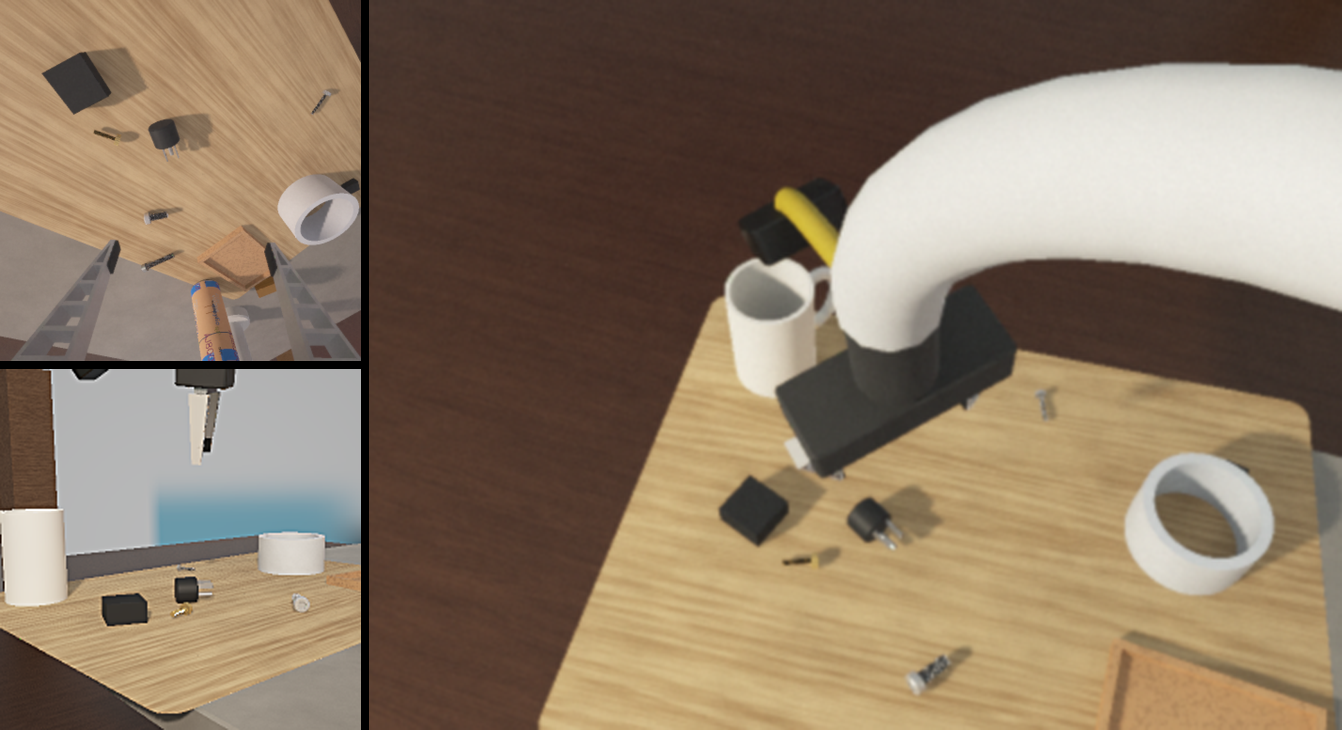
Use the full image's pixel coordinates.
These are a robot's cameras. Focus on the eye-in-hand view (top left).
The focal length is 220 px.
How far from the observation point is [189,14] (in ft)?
0.638

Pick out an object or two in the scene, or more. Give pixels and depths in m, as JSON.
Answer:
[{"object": "plug", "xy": [164, 135], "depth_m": 0.221}, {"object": "bolt", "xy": [108, 136], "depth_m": 0.237}, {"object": "tray", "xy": [237, 260], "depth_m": 0.376}, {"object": "block", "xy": [77, 81], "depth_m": 0.196}]

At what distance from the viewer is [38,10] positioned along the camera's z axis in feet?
0.609

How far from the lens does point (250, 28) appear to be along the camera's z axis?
0.203 m

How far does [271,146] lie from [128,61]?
7.36 inches

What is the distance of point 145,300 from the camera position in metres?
0.409

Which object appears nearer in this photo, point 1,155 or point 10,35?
point 10,35

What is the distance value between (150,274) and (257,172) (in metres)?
0.240

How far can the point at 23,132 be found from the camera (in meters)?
0.234

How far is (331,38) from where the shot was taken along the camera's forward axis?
21.3 cm

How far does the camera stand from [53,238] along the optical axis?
31.0cm

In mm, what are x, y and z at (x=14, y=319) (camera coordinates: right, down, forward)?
(-273, 230, 390)

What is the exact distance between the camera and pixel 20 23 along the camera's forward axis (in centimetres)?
18.9

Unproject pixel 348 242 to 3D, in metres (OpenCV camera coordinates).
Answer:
(0.319, 0.117, 0.395)

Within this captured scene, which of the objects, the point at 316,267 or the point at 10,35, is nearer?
the point at 10,35

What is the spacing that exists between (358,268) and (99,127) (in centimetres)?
56.9

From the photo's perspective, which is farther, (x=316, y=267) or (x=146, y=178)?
(x=316, y=267)

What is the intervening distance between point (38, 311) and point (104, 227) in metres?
0.219
